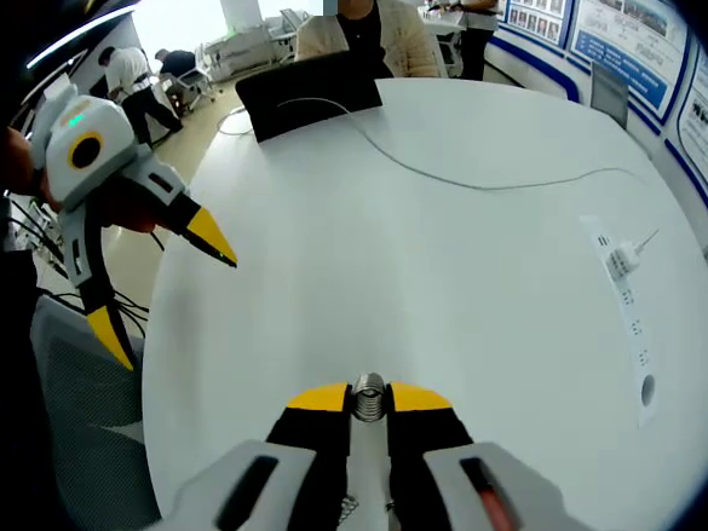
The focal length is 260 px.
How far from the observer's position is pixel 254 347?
0.21 metres

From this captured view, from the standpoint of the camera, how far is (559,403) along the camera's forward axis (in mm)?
147

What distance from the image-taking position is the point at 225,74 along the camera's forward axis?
2.85m

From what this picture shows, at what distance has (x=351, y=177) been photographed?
0.30m

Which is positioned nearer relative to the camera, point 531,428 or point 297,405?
point 297,405

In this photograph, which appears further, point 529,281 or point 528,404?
point 529,281

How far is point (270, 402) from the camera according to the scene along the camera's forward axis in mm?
186

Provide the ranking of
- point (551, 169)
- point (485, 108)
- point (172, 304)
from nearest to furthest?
1. point (172, 304)
2. point (551, 169)
3. point (485, 108)

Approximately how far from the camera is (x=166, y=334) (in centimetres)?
22.5

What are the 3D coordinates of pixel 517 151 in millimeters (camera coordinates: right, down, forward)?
(246, -175, 302)

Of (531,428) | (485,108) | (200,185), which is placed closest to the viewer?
(531,428)

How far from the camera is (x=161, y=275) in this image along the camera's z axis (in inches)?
10.50

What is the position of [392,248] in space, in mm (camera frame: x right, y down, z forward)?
(37, -16, 244)

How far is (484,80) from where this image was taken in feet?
6.68

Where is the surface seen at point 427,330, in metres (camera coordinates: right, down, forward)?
(0.061, 0.055, 0.202)

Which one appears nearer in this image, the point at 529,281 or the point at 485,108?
the point at 529,281

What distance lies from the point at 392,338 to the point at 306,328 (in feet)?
0.24

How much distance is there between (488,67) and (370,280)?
3.83 m

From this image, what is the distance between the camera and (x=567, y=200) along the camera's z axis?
250 millimetres

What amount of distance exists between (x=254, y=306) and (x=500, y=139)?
1.351 ft

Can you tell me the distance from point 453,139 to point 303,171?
0.22m

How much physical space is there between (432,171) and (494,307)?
0.598 ft

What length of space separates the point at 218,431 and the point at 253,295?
14.0 cm
